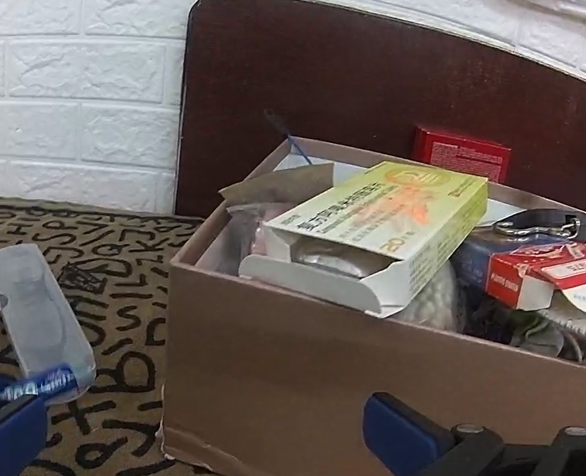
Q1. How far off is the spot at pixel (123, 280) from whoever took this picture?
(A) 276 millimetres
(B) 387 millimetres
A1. B

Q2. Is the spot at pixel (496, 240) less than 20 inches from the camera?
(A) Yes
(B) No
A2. A

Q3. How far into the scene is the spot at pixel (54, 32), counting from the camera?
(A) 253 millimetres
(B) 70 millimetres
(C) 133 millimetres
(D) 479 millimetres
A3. D

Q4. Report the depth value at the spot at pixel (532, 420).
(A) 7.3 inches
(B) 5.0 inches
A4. A

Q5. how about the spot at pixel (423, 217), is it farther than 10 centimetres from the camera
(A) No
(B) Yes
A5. B

